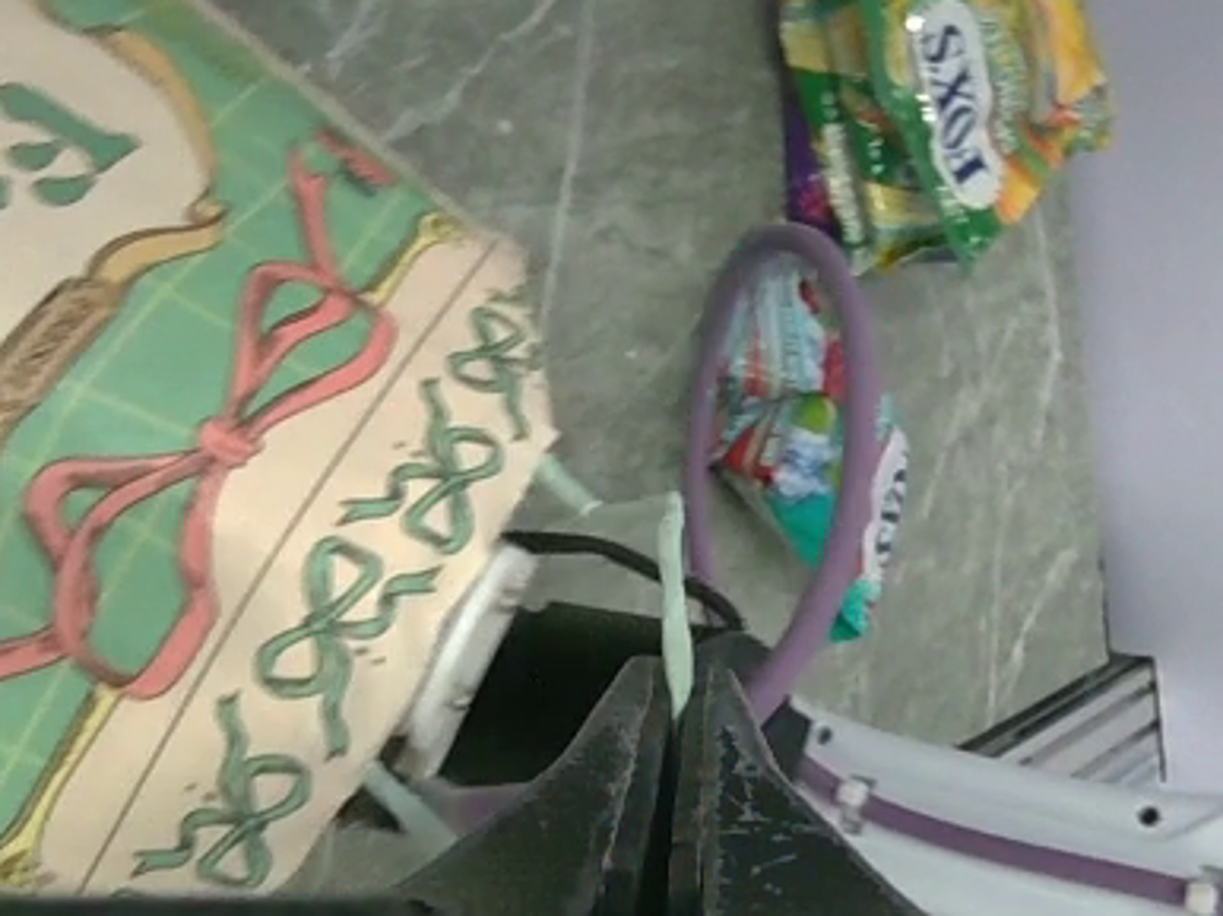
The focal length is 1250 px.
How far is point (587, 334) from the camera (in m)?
0.528
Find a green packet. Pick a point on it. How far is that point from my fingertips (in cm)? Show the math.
Where the fingertips would meet: at (748, 694), depth: about 14.9 cm
Green packet: at (936, 36), depth: about 53.5 cm
Forward = object depth - fingertip depth = 53.5 - 14.9 = 38.6 cm
Right of the fingertips: about 8.5 cm
Down from the fingertips: about -23.6 cm
Straight-line distance = sqrt(forward^2 + right^2 + down^2) = sqrt(38.6^2 + 8.5^2 + (-23.6)^2) = 46.0 cm
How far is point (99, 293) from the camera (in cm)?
19.9
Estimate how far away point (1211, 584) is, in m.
0.847
